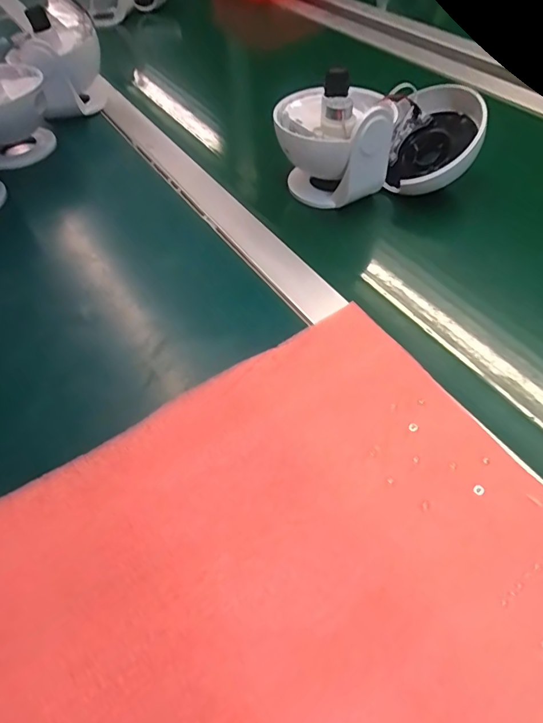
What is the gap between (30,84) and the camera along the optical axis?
1.743 feet

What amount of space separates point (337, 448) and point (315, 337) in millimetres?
93

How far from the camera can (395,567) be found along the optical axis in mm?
251

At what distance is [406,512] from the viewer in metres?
0.268

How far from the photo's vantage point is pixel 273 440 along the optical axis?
30.0cm

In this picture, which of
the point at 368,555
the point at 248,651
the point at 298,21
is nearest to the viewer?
the point at 248,651

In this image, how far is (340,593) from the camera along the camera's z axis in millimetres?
243

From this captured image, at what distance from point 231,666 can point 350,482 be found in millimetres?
117

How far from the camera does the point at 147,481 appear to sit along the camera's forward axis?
0.288m

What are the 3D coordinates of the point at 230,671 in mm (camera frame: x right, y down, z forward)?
(-20, 153, 225)

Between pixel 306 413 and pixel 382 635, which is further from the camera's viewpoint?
pixel 306 413

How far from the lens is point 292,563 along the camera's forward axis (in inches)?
9.90

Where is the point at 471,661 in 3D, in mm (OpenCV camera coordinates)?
(98, 147, 223)

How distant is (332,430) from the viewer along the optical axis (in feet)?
0.998

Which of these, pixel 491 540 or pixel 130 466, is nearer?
pixel 491 540

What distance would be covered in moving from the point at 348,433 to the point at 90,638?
187 millimetres

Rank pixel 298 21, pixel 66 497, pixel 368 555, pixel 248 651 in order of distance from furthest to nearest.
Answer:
pixel 298 21, pixel 66 497, pixel 368 555, pixel 248 651

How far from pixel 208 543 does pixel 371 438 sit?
121 millimetres

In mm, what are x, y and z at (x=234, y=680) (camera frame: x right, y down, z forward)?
(-18, 156, 223)

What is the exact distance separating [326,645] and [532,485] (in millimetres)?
147

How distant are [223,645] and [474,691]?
0.122 m

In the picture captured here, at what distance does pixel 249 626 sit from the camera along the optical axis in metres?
0.236
